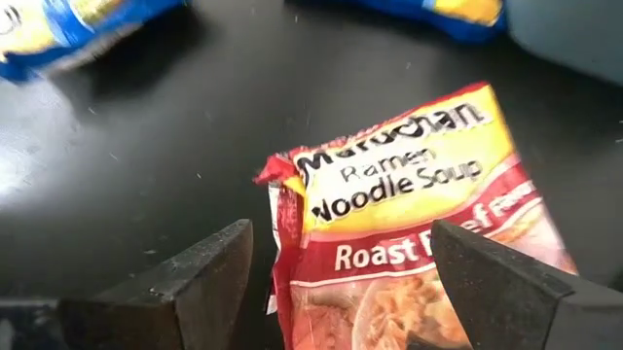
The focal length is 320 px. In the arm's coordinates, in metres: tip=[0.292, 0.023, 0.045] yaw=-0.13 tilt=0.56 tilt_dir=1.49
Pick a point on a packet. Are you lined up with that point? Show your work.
Packet: pixel (362, 190)
Spot straight below the gripper: (341, 234)
Gap right in the image ≈ 0.009 m
Gap up in the image ≈ 0.017 m
Image right, in the arm's axes = (cos(yaw), sin(yaw)) = (cos(-0.13), sin(-0.13)) = (0.992, -0.130)
Image up, in the arm's axes = (-sin(yaw), cos(yaw)) = (0.130, 0.992)
Move = gap right × image right + gap up × image up = 0.009 × (0.992, -0.130) + 0.017 × (0.130, 0.992) = (0.011, 0.016) m
Target = tip + move = (0.292, 0.023) + (0.011, 0.016) = (0.303, 0.039) m
Distance to move = √(0.011² + 0.016²) = 0.019 m
Lined up (within 0.02 m)? 0.019 < 0.02, so yes
